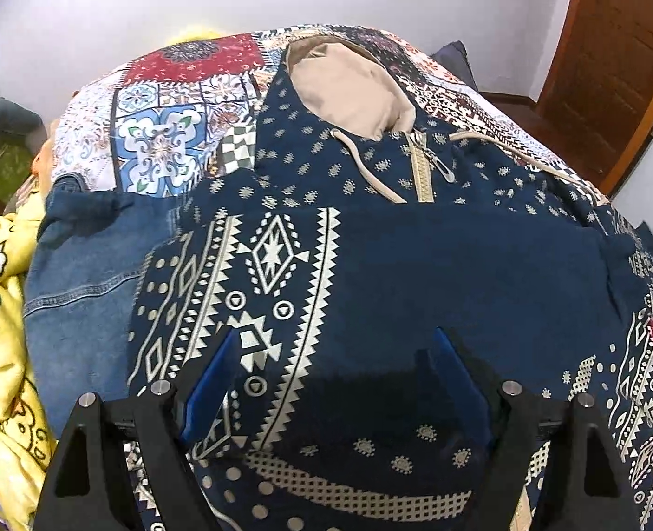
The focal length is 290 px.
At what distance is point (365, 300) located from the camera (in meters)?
0.16

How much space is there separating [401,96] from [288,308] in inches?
10.02

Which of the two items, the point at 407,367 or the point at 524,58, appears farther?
the point at 524,58

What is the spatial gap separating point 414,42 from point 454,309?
4.806 feet

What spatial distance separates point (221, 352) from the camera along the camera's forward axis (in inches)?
3.61

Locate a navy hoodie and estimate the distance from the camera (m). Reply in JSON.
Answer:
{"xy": [382, 252], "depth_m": 0.172}

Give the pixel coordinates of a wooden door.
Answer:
(614, 56)

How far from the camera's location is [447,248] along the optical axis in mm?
170

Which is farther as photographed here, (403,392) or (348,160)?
(348,160)

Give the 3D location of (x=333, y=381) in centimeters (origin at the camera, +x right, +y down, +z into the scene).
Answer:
(0.4, 6.2, 14.4)

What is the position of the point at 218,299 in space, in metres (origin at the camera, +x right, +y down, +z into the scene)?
(-0.065, 0.020, 0.162)

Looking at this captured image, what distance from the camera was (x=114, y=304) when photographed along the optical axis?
211 millimetres

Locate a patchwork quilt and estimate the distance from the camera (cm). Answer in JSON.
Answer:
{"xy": [162, 107], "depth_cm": 29.2}

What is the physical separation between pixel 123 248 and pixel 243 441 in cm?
23.8

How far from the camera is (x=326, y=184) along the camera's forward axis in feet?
0.68

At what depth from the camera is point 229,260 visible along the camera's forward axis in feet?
0.56

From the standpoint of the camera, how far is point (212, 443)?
0.408ft

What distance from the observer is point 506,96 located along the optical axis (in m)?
1.40

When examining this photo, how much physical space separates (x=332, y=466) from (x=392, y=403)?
4.7 centimetres
